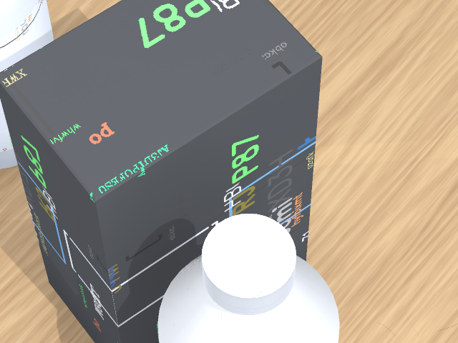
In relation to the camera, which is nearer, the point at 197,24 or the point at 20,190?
the point at 197,24

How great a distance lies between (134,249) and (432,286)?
0.17 metres

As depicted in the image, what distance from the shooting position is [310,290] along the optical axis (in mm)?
497

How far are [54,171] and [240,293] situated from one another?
0.303ft

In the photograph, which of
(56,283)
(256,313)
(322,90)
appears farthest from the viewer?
(322,90)

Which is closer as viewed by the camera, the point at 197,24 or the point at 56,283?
the point at 197,24

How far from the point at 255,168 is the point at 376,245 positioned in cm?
13.3

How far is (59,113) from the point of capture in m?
0.50

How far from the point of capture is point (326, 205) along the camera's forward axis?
0.67m

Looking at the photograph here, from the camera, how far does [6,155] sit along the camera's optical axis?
0.67m

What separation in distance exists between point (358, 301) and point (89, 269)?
0.14m

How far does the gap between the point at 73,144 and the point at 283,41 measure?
83 mm

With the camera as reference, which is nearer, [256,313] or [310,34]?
[256,313]

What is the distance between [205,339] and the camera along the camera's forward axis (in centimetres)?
48.7

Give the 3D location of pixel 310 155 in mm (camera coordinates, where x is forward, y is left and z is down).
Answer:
(568, -31, -6)

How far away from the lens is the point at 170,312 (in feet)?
1.65

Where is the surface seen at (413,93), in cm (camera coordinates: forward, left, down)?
(70.2, -8.8, -3.7)

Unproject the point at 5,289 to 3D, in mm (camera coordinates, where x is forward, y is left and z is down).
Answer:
(652, 99, 53)

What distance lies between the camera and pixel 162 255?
0.55 meters

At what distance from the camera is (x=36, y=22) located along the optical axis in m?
0.62

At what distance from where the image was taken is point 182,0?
0.52 meters

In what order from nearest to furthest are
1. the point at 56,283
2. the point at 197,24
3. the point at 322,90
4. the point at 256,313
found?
the point at 256,313 < the point at 197,24 < the point at 56,283 < the point at 322,90

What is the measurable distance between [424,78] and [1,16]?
0.22m
